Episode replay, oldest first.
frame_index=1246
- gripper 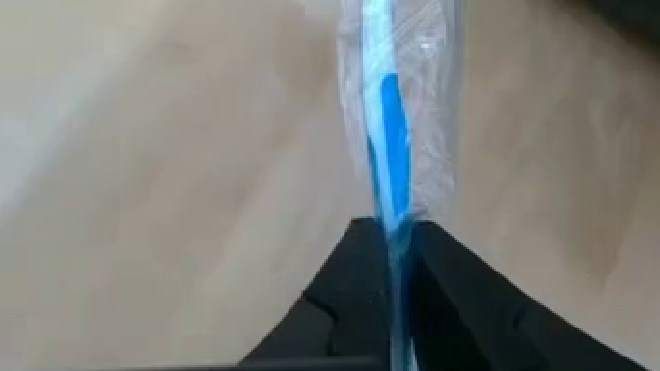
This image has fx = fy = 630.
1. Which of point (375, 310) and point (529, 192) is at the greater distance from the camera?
Point (529, 192), I'd say.
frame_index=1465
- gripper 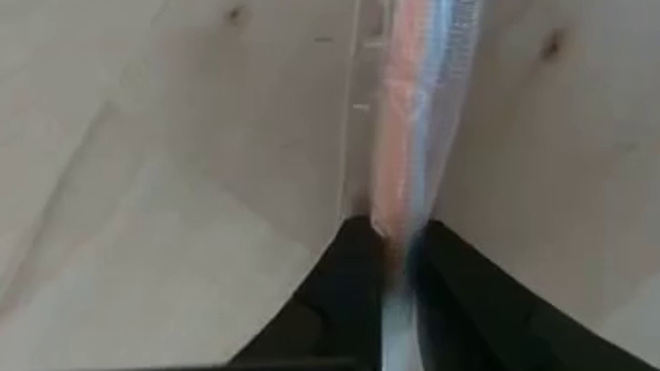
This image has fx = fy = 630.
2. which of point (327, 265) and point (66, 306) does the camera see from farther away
Point (66, 306), it's more distant.
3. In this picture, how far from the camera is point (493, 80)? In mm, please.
About 93 millimetres.
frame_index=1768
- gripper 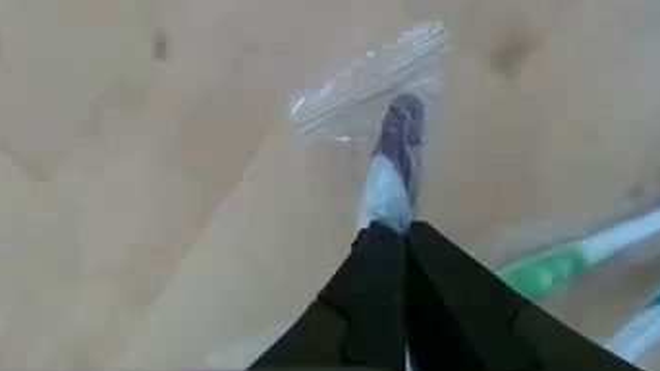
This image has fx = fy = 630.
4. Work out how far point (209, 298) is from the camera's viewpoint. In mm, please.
185 millimetres or so.
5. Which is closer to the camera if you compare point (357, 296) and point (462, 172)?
Point (357, 296) is closer to the camera.
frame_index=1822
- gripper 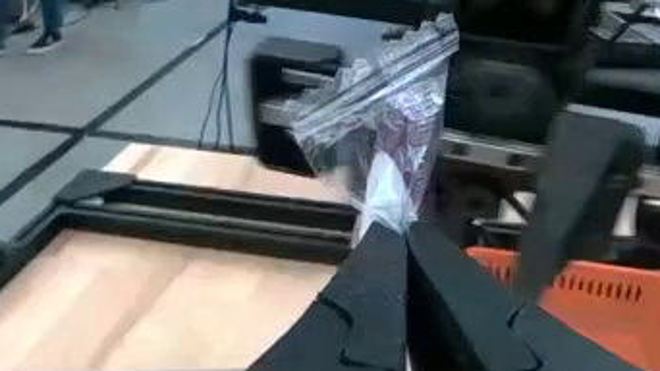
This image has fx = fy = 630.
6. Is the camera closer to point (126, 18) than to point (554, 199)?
Nope.
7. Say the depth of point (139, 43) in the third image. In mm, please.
Approximately 173 millimetres.
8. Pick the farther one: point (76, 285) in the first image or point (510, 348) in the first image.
point (76, 285) in the first image
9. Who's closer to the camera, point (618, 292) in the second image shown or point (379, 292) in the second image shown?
point (379, 292) in the second image shown
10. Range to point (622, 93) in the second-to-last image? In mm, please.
Roughly 163 millimetres from the viewpoint.
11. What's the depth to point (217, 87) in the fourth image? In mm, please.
It's 3191 millimetres away.
